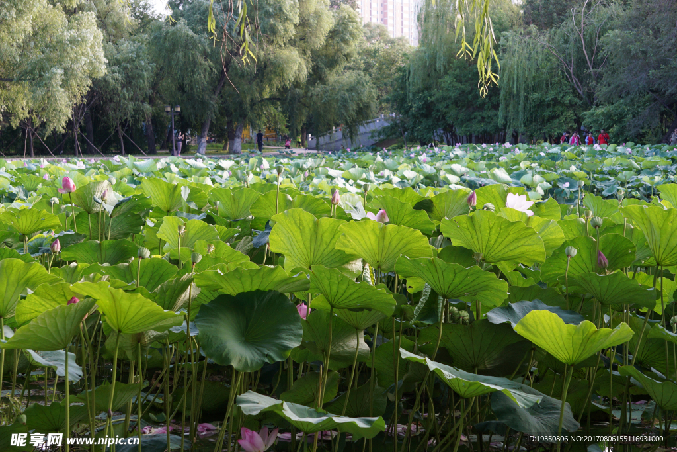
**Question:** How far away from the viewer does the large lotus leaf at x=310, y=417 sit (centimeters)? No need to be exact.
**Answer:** 247

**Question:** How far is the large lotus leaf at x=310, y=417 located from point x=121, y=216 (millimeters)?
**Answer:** 1007

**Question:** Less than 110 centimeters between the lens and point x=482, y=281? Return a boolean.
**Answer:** False

